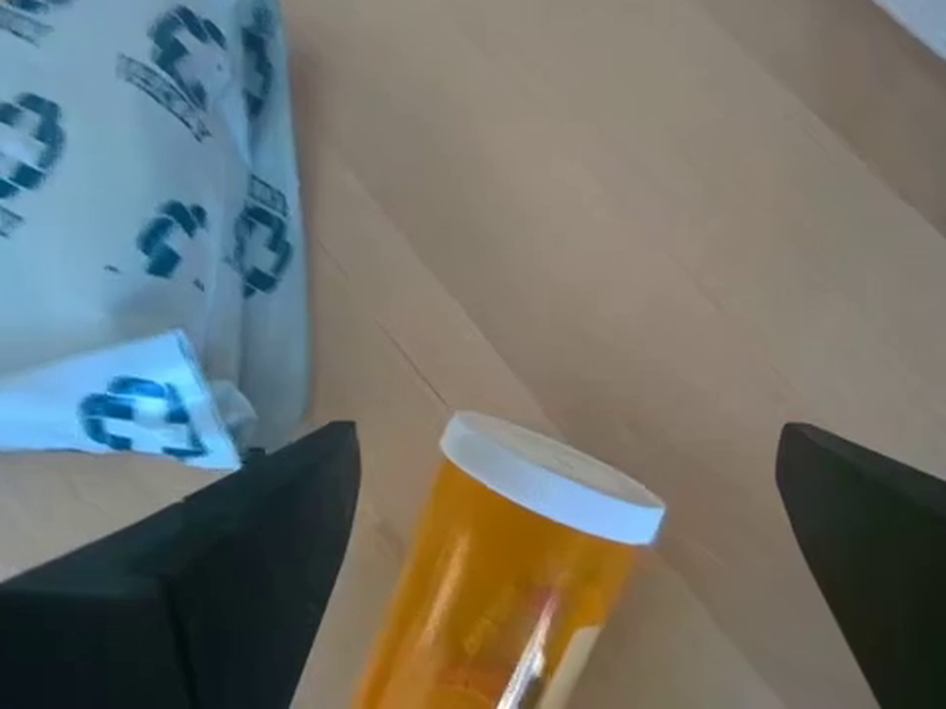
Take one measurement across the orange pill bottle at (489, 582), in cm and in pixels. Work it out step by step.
Actual size ≈ 4.0 cm
Endpoints: (408, 556), (605, 621)
Apparent size = √((605 - 408)² + (621 - 556)²) = 207 px
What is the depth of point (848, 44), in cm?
15.3
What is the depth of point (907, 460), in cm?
13.7
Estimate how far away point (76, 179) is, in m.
0.134
